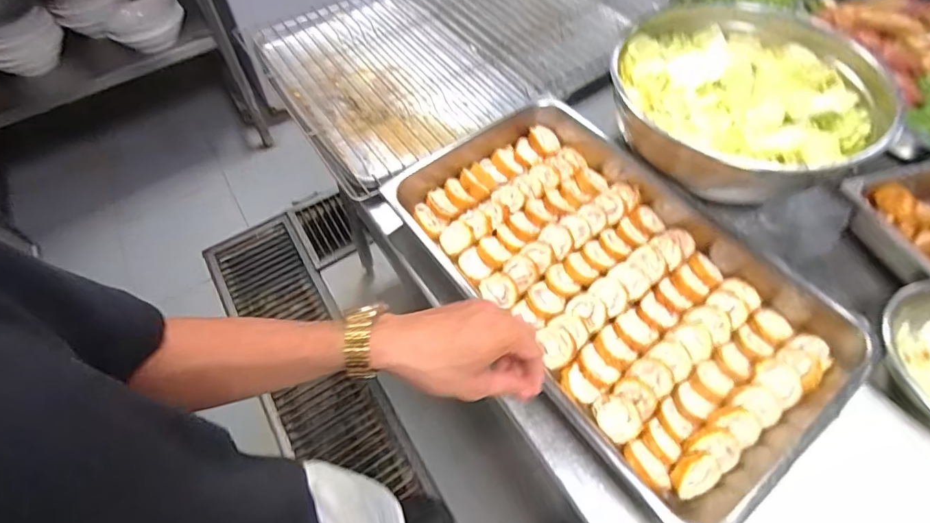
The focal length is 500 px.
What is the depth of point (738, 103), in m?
0.671
